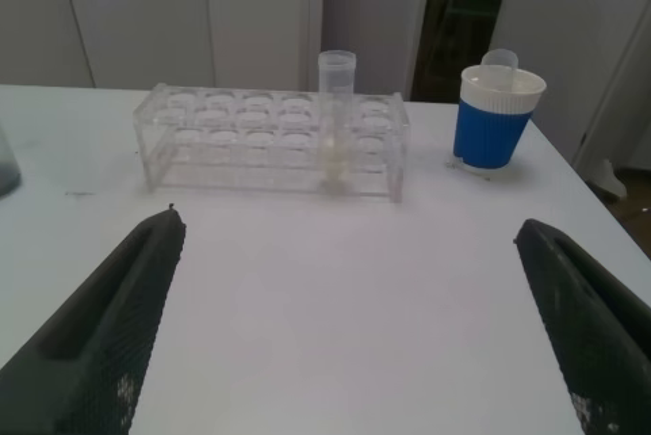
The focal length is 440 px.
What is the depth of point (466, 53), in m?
2.663
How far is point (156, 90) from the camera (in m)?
0.416
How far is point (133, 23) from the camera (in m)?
1.282
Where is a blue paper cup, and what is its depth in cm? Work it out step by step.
Position in the image: (496, 109)
Endpoints: (457, 115), (526, 123)
Apparent size = √((526 − 457)² + (123 − 115)²) = 69 px
Physical size ≈ 6.4 cm
Depth = focal length × physical size ÷ apparent size = 440 × 6.4 ÷ 69 = 40.8 cm
